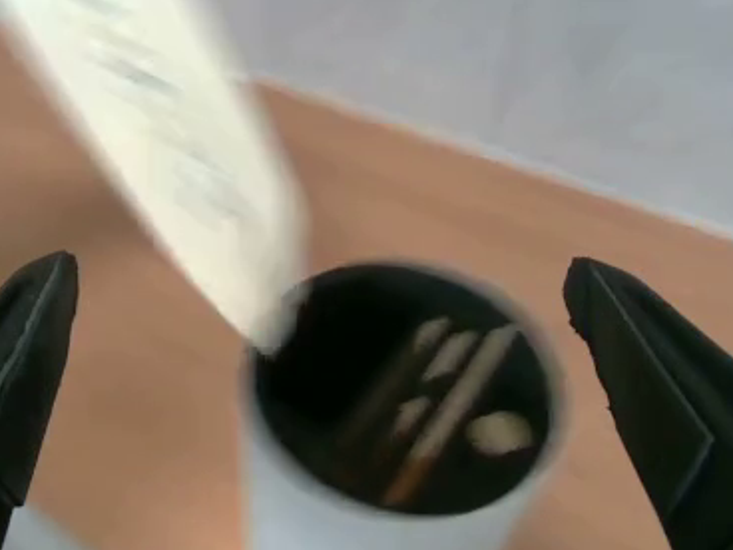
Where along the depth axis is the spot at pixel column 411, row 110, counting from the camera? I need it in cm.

Roughly 78.3 centimeters.

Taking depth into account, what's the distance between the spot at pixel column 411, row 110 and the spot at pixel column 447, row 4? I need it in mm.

Best guess: 130 millimeters.

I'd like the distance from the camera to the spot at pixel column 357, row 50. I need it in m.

Its depth is about 0.767 meters.

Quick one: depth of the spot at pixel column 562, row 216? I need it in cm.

Close to 73.5 centimeters.

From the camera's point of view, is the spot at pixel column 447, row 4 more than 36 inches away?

no

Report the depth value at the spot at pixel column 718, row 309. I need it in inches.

Roughly 25.8 inches from the viewpoint.

